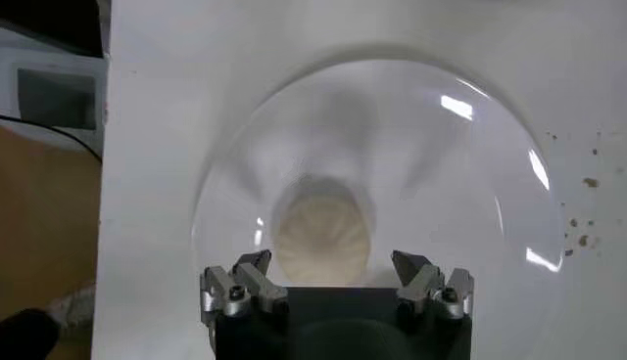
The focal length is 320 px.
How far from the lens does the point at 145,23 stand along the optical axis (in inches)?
10.46

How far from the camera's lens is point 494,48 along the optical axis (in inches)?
11.44

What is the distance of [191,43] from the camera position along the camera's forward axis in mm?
269

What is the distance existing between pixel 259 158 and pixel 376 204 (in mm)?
110

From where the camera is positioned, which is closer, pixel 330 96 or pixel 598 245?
pixel 330 96

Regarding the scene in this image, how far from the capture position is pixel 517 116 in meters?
0.297

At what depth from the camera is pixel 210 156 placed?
276 mm

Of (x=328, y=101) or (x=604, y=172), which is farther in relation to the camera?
(x=604, y=172)

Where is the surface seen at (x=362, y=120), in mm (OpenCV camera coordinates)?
(39, -52, 274)

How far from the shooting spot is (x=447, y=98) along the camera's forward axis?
0.889 ft

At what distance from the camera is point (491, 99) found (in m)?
0.270

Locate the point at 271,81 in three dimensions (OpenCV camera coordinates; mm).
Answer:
(-39, -86, 276)

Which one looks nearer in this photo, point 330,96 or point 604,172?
point 330,96

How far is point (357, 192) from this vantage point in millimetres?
283

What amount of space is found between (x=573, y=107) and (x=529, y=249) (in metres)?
0.142

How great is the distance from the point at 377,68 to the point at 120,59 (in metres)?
0.215

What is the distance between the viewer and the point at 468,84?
0.267 metres

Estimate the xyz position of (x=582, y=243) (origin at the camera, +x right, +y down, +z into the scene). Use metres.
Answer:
(0.258, 0.060, 0.309)

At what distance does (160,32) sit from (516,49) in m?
0.316

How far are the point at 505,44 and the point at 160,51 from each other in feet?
1.002

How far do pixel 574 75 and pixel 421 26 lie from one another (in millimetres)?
154
